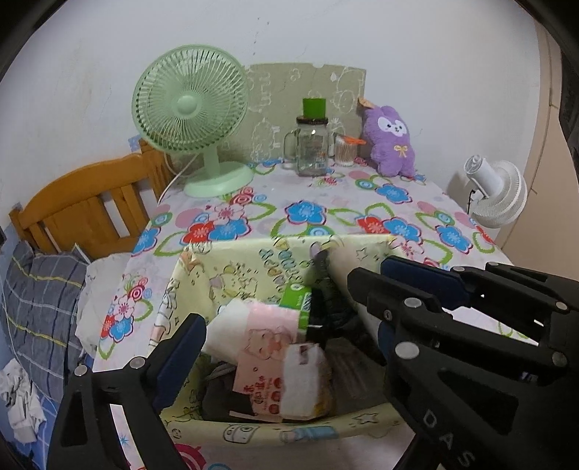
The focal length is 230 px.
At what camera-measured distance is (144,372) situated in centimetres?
5.7

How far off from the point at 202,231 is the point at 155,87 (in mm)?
277

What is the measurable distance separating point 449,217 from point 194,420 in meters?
0.520

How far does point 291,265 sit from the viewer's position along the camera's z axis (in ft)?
0.667

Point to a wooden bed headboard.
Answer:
[86, 206]

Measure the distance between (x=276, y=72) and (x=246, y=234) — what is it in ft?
1.437

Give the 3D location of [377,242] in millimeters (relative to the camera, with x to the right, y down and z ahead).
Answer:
(79, 6, 194)

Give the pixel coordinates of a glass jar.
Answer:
(312, 147)

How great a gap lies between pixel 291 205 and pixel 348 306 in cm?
27.7

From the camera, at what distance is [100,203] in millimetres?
559

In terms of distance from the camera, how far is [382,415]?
0.083m

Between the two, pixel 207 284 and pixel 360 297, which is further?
pixel 207 284

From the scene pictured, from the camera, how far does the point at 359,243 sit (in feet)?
0.637

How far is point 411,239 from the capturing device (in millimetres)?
339

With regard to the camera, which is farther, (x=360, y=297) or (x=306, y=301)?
(x=306, y=301)

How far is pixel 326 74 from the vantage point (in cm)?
49.1

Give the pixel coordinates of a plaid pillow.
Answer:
[38,313]

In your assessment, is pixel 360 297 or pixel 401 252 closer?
pixel 360 297

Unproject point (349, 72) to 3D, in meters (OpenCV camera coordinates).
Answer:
(0.161, -0.450, 0.489)

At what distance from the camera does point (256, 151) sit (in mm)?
606
